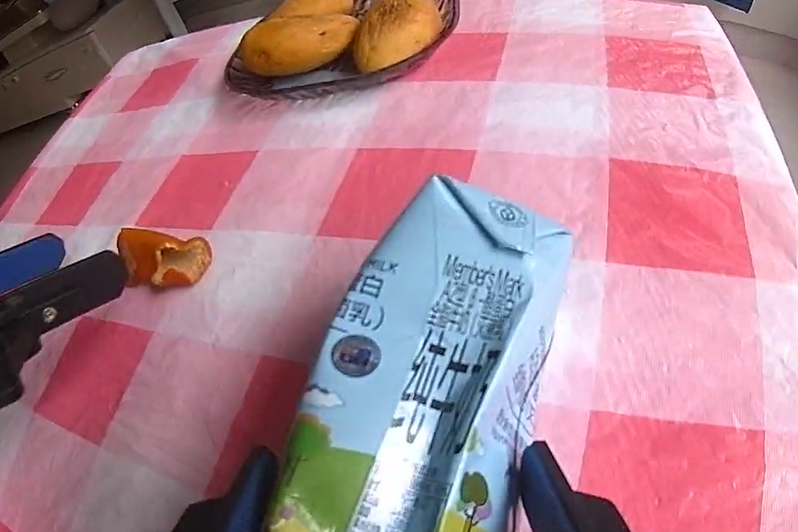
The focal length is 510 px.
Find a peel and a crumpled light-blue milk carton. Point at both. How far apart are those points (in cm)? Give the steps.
Peel: pixel (166, 266), depth ≈ 19.7 cm
Crumpled light-blue milk carton: pixel (417, 438), depth ≈ 9.5 cm
Offset across the image ≈ 11.3 cm
Depth offset = 19.7 - 9.5 = 10.2 cm
Total distance = √(offset across the image² + depth offset²) = √(11.3² + 10.2²) = 15.2 cm
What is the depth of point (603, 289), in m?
0.157
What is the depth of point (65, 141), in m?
0.316
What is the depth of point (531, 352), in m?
0.106
